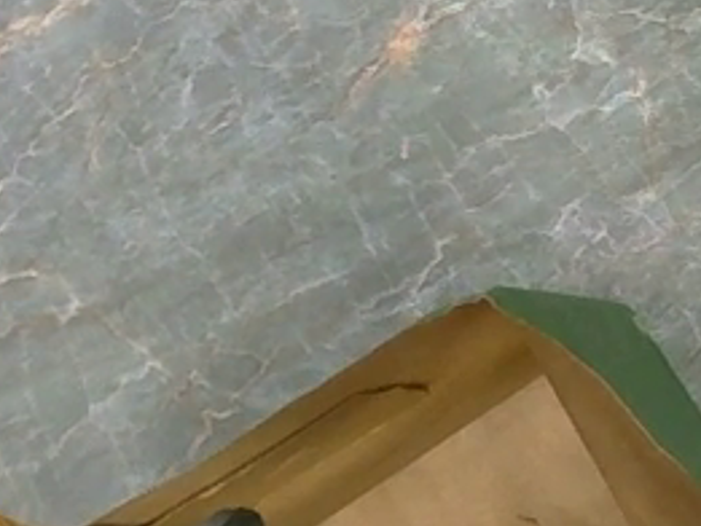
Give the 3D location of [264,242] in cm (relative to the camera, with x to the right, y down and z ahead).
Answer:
(-2.9, -0.6, 43.3)

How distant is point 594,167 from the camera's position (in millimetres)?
398

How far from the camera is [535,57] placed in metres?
0.407

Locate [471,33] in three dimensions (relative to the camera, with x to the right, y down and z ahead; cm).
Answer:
(4.3, -7.9, 41.4)

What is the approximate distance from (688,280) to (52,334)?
9.29 inches

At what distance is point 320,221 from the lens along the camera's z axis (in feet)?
1.402

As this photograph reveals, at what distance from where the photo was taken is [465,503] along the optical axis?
15.78 inches

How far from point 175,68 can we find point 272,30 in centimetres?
3.9

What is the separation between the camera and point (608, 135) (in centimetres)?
39.7

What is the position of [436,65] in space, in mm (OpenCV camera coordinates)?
(32, -68, 417)

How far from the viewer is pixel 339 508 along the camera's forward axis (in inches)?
16.01

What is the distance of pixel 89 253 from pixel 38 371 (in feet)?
0.160

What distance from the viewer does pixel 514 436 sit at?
397mm

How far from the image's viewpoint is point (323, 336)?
1.394ft

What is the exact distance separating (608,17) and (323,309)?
0.143 m

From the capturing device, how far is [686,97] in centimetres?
38.9
